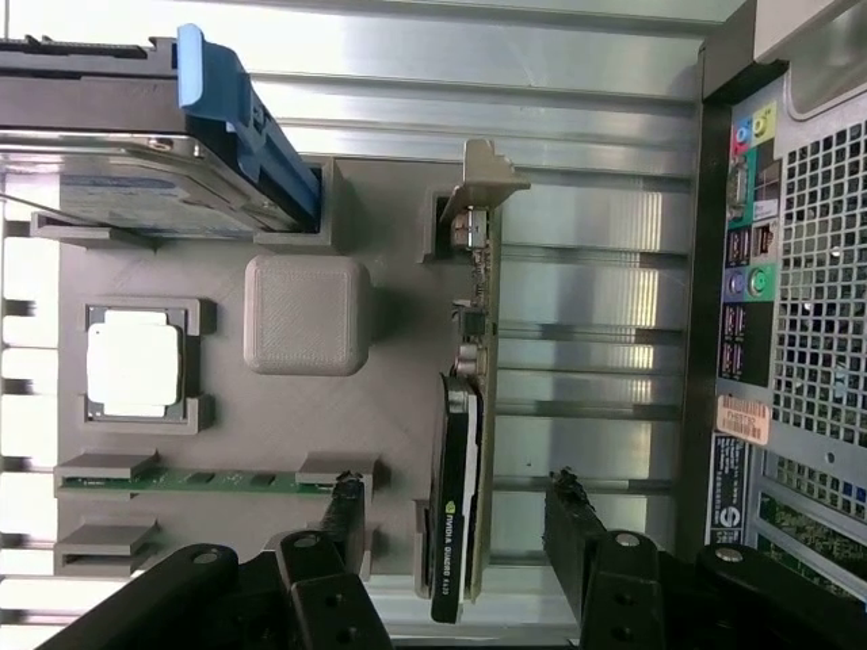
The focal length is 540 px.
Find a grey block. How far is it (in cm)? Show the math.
Position in the image: (308, 317)
Opposite edges: (244, 314), (370, 317)
Apparent size = √((370 - 244)² + (317 - 314)²) = 126 px
Physical size ≈ 3.0 cm
Depth = focal length · physical size / apparent size = 540 · 3.0 / 126 = 12.9 cm
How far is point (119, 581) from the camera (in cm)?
27.3
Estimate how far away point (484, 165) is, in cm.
14.3
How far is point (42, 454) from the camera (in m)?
0.270
